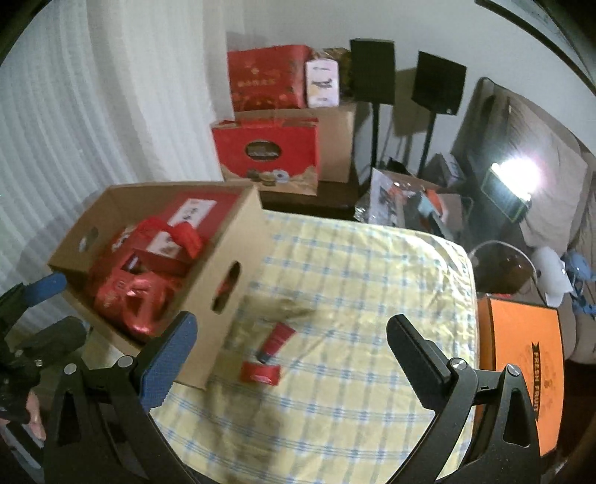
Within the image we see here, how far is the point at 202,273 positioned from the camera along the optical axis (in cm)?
19.9

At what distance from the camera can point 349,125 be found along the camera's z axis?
2.001 feet

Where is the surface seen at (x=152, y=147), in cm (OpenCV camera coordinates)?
(-28.4, -20.3, 37.1)

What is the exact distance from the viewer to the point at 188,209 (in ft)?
0.920

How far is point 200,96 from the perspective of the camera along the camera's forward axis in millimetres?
451

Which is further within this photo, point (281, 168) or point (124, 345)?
point (281, 168)

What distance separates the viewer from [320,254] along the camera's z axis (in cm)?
34.6

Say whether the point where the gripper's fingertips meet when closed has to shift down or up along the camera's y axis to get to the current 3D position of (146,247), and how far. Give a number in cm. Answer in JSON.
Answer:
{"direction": "up", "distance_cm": 3.6}

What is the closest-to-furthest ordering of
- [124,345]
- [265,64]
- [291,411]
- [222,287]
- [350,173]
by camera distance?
[124,345] → [291,411] → [222,287] → [265,64] → [350,173]

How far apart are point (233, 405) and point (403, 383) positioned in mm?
199

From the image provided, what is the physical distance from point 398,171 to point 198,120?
783mm

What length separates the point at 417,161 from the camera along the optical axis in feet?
3.122

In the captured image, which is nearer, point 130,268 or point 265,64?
point 130,268

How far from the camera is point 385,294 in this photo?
292 mm

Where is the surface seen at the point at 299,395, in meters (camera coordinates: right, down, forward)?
(0.008, 0.166, 0.216)

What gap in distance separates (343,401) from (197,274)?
8.07 inches

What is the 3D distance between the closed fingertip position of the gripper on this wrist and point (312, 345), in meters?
0.153

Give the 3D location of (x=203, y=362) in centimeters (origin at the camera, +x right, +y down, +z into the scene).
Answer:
(-9.8, 12.8, 21.8)

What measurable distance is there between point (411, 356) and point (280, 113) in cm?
70.2

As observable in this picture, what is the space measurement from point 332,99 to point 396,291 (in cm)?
60.2

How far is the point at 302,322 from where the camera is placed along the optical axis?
0.277 m

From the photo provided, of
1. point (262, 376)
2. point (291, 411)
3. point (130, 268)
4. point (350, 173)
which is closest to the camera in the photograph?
point (291, 411)

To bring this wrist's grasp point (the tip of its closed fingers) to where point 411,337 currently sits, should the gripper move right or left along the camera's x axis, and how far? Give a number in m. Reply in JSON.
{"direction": "right", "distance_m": 0.049}

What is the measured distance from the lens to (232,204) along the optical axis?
10.83 inches

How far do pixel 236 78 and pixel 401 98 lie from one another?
2.262 feet

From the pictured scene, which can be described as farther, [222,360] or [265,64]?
[265,64]

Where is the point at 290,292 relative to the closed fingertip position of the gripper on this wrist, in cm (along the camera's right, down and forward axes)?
(-0.3, 2.5, 17.8)
